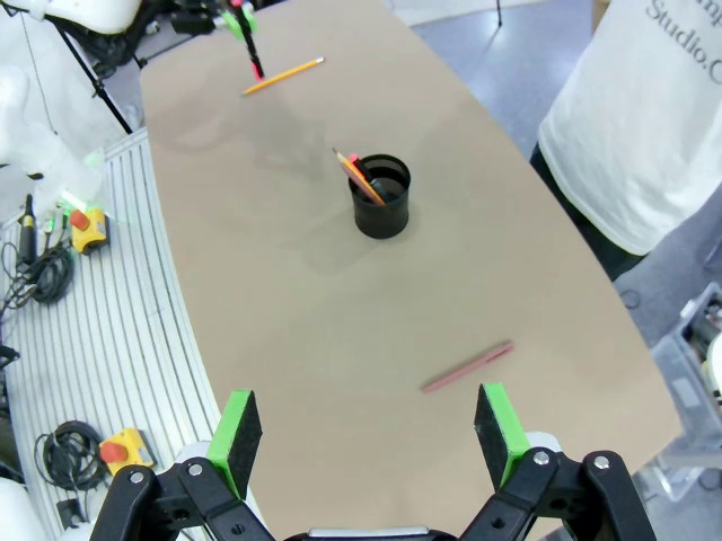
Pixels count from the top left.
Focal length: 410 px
<question>Report the depth value at point (369, 245). Reply in plain English.</question>
<answer>23.7 inches, roughly.</answer>
<question>Which sits closer to the camera, point (445, 451) or point (72, 470), in this frame? Reply in plain English.</question>
<answer>The closer one is point (445, 451).</answer>
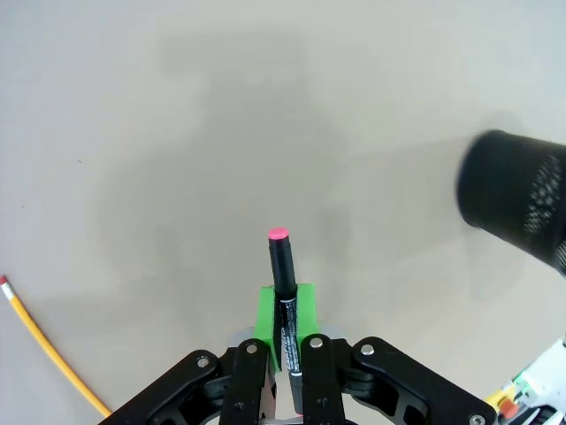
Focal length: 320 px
<question>Report the depth value at point (264, 136). Reply in plain English.</question>
<answer>6.9 inches, roughly.</answer>
<question>Which sits closer to the camera, point (111, 162) or point (477, 212), in this frame? Reply in plain English.</question>
<answer>The closer one is point (111, 162).</answer>
